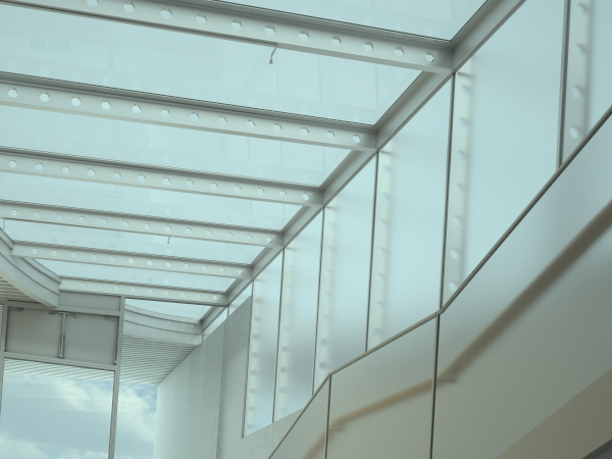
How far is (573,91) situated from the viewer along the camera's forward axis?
6.87m

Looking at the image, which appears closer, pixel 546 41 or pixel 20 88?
pixel 546 41

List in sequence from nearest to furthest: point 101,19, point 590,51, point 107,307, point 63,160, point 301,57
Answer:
point 590,51
point 101,19
point 301,57
point 63,160
point 107,307

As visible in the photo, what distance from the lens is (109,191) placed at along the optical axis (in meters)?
12.0

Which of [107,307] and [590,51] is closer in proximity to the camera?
[590,51]

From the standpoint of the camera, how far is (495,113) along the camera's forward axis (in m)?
7.94

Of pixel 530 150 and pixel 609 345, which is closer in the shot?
pixel 609 345

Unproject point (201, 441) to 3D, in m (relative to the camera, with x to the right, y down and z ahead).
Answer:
(-1.88, 3.66, 15.46)

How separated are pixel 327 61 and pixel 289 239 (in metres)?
4.37

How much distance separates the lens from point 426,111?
932cm

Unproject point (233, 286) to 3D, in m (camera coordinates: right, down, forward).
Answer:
(-1.30, 0.97, 16.09)

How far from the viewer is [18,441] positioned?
14441 millimetres

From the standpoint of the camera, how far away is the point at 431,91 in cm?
924

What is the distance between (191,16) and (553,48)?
2947 millimetres

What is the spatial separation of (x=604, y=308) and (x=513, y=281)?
2.20 ft

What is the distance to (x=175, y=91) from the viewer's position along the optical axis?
378 inches

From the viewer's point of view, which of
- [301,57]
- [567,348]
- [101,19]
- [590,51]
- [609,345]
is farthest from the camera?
[301,57]

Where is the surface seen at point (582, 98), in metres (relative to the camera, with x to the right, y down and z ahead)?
(1.89, -0.82, 6.73)

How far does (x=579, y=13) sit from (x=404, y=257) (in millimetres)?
2819

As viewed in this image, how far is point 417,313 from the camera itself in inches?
336

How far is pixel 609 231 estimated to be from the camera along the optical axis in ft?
11.0

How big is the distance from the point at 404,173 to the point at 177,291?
25.1 feet

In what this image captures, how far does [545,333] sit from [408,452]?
1.23 metres
